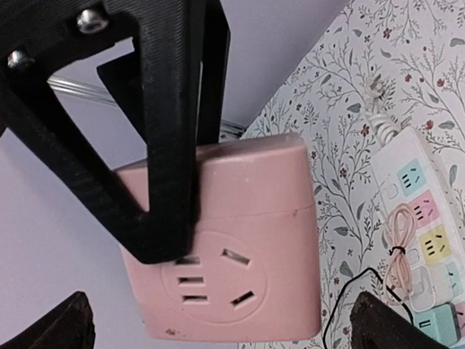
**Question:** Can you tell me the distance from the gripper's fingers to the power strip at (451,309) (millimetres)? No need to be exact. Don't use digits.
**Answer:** two hundred fifty-nine millimetres

